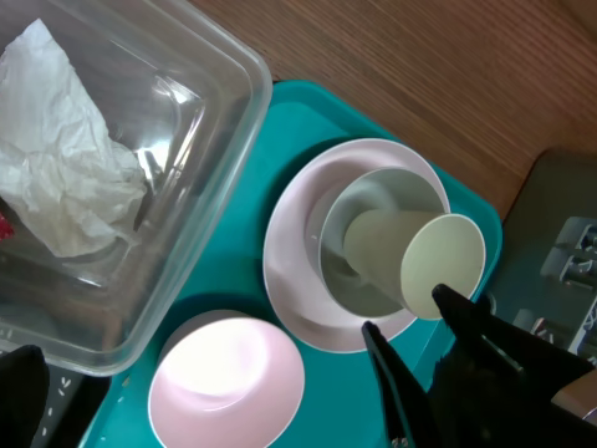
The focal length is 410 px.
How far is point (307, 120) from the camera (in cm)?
32.6
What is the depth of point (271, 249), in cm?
32.2
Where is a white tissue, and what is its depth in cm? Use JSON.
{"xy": [37, 151], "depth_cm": 24.1}
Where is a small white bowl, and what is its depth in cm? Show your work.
Location: (229, 378)
Edges: (153, 378), (304, 378)
Size in the image = 304 - 153 = 151 px
Physical size ≈ 11.5 cm
Depth = focal length × physical size / size in the image = 410 × 11.5 / 151 = 31.2 cm
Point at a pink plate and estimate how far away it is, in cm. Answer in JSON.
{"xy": [314, 317], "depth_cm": 35.6}
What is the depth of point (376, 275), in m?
0.296
